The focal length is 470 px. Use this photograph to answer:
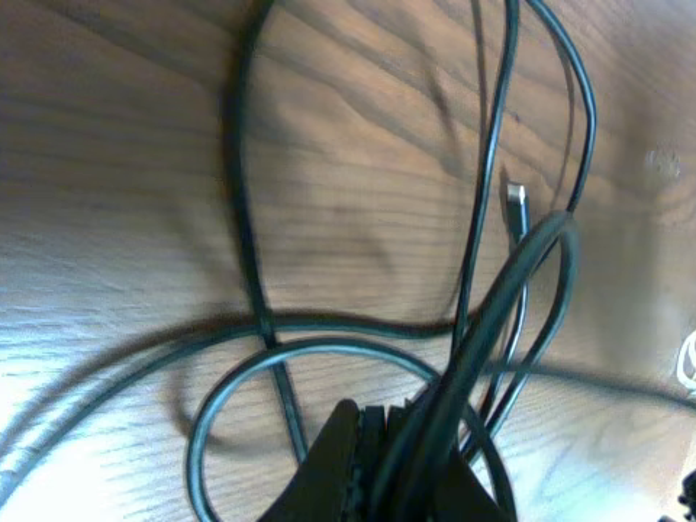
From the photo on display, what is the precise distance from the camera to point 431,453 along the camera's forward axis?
0.07m

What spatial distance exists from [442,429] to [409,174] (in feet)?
0.39

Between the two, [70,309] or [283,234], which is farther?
[283,234]

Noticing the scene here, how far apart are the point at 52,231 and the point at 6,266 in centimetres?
1.1

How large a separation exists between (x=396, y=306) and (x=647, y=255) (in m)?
0.29

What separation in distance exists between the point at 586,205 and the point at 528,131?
88mm

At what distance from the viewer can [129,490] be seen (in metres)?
0.14

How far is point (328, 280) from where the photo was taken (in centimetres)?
16.3

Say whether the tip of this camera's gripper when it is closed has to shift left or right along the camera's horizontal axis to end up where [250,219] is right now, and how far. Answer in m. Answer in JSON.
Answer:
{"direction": "left", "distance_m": 0.034}

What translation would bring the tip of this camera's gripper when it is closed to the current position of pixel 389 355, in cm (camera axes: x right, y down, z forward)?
(1.1, 0.4, 9.4)

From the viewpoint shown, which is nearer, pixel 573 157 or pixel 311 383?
pixel 311 383

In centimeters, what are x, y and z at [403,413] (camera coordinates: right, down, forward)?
(1.0, 2.8, 8.4)

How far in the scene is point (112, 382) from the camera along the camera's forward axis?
12.6 cm

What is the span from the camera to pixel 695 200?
1.369 feet

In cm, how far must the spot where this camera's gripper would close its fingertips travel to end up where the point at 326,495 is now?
3.6

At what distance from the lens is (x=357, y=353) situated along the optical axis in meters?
0.18

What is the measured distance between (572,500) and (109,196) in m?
0.45

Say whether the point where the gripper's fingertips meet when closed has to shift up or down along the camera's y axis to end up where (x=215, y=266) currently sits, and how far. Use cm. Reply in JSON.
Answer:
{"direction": "up", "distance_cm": 3.2}

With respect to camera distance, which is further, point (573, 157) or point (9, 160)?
point (573, 157)

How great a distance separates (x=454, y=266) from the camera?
0.21m

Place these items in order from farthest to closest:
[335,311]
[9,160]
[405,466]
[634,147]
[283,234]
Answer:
1. [634,147]
2. [335,311]
3. [283,234]
4. [9,160]
5. [405,466]

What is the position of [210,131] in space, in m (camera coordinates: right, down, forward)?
(-0.035, -0.034, 0.125)

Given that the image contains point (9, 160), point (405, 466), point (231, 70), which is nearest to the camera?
point (405, 466)

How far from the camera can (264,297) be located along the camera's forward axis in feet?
0.49

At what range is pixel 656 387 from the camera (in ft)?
1.62

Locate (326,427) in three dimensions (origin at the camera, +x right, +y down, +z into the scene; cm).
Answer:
(-0.3, 2.8, 7.9)

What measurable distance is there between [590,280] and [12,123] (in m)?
0.31
